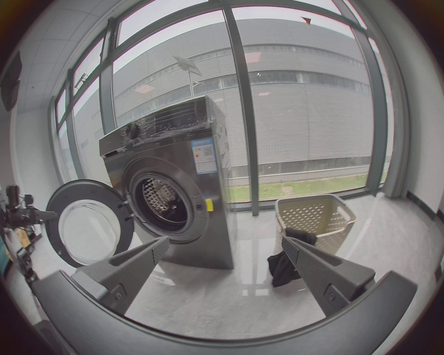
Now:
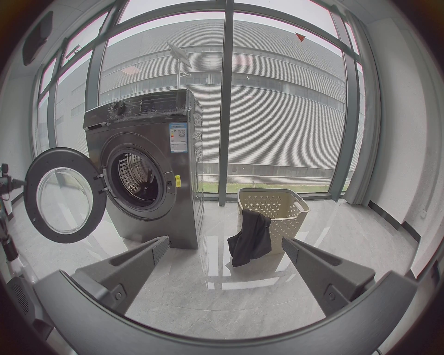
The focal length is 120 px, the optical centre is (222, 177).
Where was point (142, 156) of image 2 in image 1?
[165, 181]
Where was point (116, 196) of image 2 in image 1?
[145, 221]
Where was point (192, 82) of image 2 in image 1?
[205, 90]
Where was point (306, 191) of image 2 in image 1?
[343, 188]
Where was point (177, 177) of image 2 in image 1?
[208, 201]
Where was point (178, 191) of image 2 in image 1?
[210, 215]
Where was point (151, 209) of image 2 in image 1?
[183, 233]
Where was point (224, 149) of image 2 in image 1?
[252, 155]
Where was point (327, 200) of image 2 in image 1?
[366, 196]
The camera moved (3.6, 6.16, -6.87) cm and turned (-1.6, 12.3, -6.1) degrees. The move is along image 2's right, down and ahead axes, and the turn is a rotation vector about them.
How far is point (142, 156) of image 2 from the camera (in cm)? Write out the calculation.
In image 1: (165, 181)
Lens distortion: too large to triangulate
Estimated depth ≈ 44.6 cm
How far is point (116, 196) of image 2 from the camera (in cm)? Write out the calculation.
In image 1: (145, 221)
Lens distortion: too large to triangulate
Estimated depth ≈ 52.3 cm
